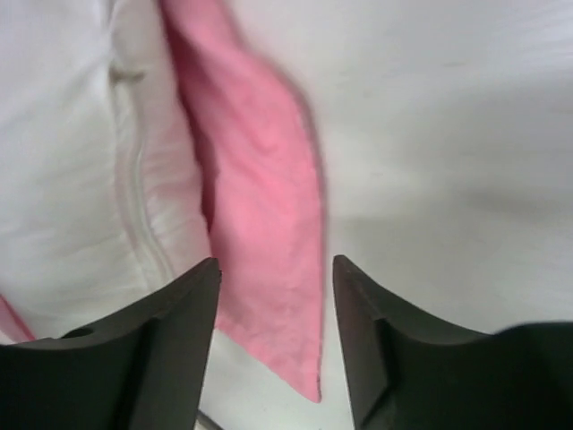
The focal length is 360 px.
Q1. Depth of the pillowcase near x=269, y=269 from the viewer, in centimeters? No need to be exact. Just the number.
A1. 29

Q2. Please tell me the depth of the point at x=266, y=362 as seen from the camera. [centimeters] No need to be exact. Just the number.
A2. 34

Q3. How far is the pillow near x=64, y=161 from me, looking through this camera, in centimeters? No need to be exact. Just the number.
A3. 22

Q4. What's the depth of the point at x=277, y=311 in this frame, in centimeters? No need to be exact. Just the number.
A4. 30

